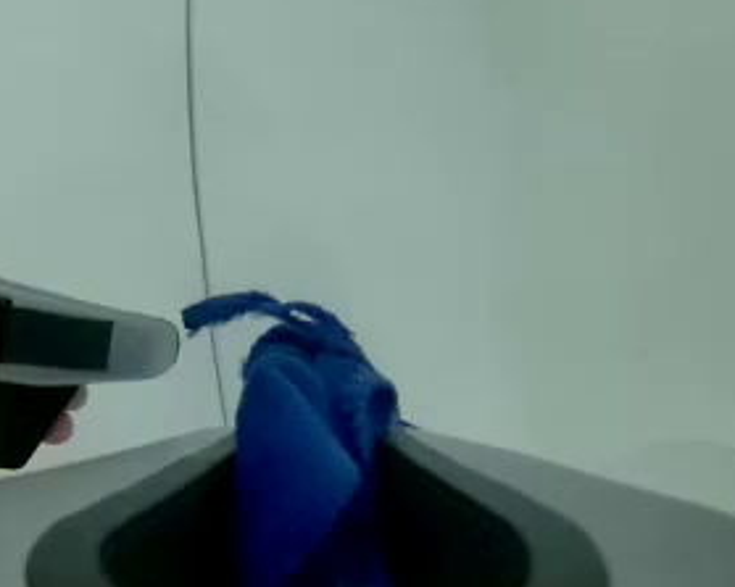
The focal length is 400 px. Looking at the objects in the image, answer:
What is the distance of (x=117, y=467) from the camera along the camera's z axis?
7.5 cm

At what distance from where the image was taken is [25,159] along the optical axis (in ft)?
1.420

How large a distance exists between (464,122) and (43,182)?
87.4 cm

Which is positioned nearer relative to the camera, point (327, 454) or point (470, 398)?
point (327, 454)

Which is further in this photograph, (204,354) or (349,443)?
(204,354)

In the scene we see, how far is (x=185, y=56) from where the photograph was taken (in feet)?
1.769

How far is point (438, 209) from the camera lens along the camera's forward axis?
0.863 m

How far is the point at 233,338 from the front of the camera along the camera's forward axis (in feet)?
1.954

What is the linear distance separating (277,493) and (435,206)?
2.695 feet

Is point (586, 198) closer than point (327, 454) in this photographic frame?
No

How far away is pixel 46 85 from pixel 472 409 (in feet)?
3.551

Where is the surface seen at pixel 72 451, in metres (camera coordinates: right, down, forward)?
(-0.424, 0.250, 0.485)

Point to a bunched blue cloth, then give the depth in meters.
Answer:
[299, 475], 0.089 meters

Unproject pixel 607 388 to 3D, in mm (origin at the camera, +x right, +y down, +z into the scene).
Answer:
(459, 189, 721)

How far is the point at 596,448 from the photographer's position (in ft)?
2.405

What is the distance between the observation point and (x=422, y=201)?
2.748 feet

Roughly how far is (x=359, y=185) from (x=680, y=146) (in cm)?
58.9

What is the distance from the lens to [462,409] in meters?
0.943
